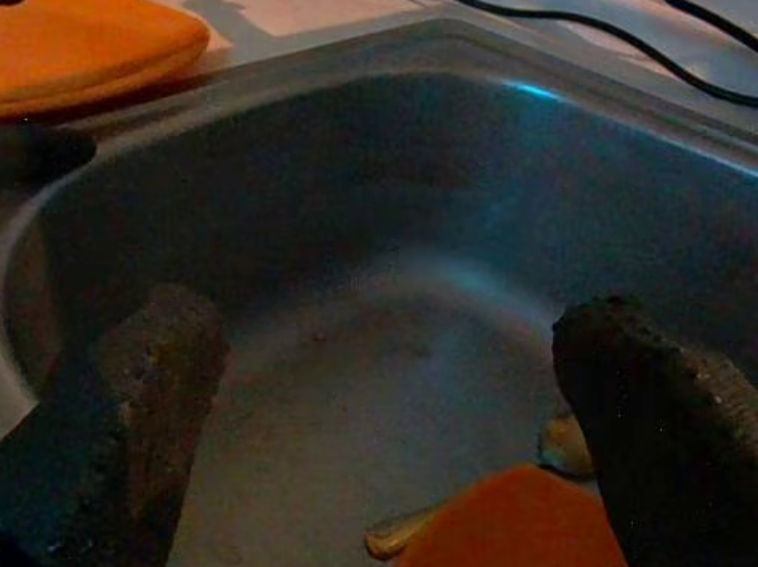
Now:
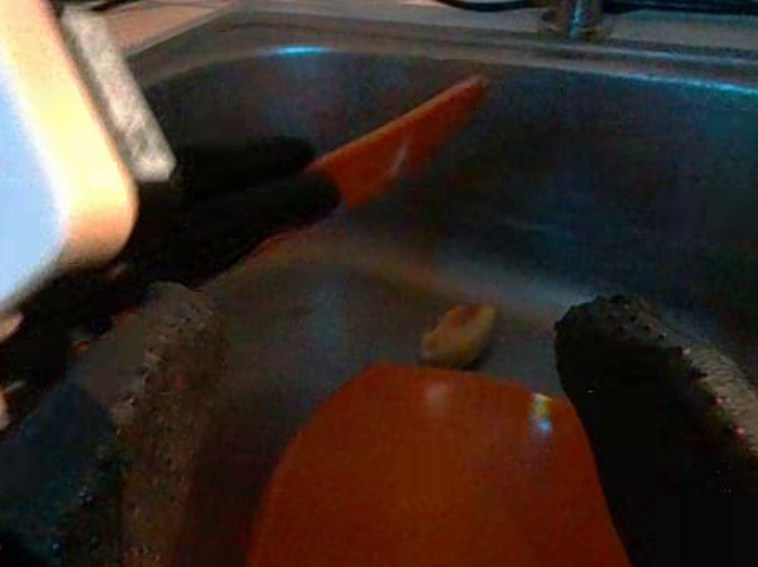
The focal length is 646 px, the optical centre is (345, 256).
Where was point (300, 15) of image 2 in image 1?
[518, 43]
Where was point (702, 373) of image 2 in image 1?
on the gripper
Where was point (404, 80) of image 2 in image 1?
[621, 153]
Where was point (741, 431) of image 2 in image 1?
on the gripper
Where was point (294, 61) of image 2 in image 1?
[503, 94]
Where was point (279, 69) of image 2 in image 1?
[484, 98]
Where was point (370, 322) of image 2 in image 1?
[494, 387]
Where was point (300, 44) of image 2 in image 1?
[516, 78]
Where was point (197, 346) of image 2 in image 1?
on the gripper
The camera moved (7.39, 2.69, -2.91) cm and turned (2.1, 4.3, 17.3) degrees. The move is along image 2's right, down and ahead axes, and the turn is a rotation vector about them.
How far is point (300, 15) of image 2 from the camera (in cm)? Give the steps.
Match in image 1: (518, 43)
Lens distortion: small
With the camera's turn undone = (518, 43) rotated by (-2.1, -4.3, -17.3) degrees = (401, 38)
Parallax in x = 401 − 300 = 101 px
Pixels from centre = 401 − 345 = 56 px
Depth = (focal length × move right − pixels from centre × move ahead) ÷ parallax = (646 × 7.39 − 56 × (-2.91)) ÷ 101 = (4773.94 − (-162.96)) ÷ 101 = 4936.9 ÷ 101 = 48.9 cm
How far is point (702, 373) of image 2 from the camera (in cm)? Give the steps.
Match in image 1: it moves with the camera, so can't triangulate
Estimated depth ≈ 7.1 cm
